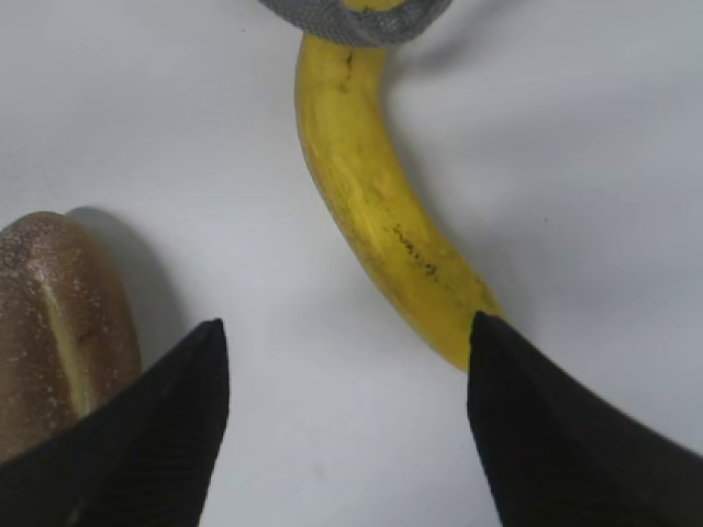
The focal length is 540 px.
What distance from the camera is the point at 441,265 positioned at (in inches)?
8.54

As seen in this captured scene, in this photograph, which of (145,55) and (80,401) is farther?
(145,55)

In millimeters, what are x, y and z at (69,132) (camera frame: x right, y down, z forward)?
(-128, -50, 244)

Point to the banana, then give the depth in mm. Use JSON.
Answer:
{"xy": [379, 208], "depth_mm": 212}

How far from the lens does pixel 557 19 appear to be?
10.19 inches

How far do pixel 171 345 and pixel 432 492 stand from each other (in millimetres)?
139

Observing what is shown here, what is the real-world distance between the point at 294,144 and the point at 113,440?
7.53 inches

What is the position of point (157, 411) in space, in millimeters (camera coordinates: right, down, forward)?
(-30, 25, 82)

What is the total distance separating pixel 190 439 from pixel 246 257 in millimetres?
157

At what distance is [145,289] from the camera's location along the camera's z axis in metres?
0.24

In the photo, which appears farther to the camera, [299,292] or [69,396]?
[299,292]

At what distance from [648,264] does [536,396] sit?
0.689ft

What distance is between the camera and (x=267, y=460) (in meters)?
0.25

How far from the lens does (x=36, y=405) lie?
18.3 centimetres

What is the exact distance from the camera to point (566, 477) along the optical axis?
74 mm

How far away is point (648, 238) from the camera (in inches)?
10.32

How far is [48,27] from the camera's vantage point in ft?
0.80

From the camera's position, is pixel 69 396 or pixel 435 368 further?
pixel 435 368
